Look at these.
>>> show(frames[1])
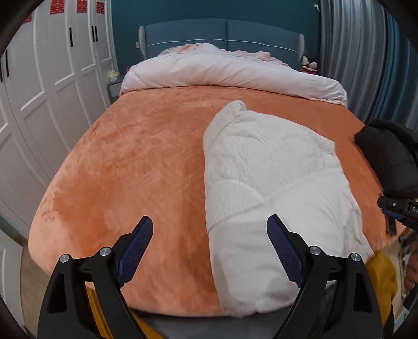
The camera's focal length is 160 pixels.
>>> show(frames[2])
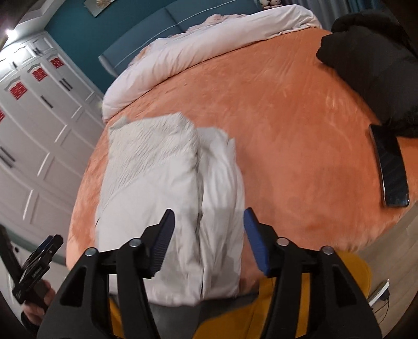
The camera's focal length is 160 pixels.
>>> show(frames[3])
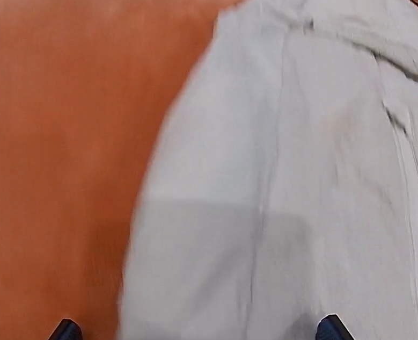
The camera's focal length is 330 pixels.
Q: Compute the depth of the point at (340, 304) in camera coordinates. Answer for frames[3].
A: about 12.9cm
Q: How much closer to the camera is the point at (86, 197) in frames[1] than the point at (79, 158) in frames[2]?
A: 92.3cm
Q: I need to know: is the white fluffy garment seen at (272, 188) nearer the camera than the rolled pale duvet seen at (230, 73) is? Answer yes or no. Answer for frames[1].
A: yes
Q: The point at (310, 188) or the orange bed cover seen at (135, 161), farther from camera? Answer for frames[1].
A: the orange bed cover seen at (135, 161)
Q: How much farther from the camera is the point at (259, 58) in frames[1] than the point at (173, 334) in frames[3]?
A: 107.2cm
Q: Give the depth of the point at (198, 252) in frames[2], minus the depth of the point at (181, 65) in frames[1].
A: -66.4cm
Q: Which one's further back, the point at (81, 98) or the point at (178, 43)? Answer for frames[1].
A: the point at (178, 43)
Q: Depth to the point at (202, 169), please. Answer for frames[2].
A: about 21.6cm
